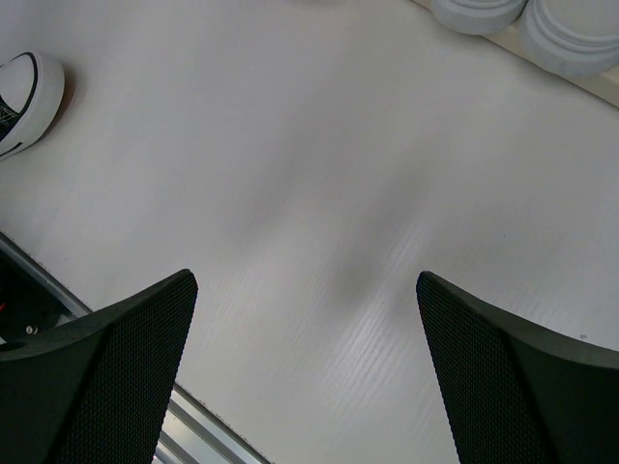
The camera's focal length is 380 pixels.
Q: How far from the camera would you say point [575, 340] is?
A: 81 millimeters
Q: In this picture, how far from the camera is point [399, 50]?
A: 310 millimeters
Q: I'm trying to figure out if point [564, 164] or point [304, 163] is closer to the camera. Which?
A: point [564, 164]
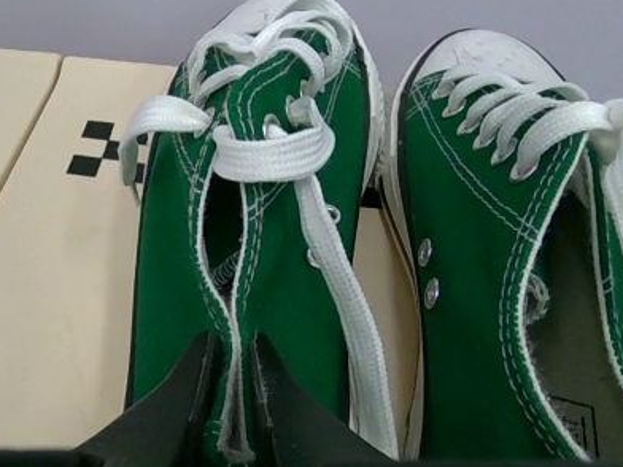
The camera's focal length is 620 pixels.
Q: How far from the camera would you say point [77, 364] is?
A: 189 millimeters
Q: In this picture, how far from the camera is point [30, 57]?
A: 303 millimeters
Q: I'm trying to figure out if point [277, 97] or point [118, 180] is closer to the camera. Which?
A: point [277, 97]
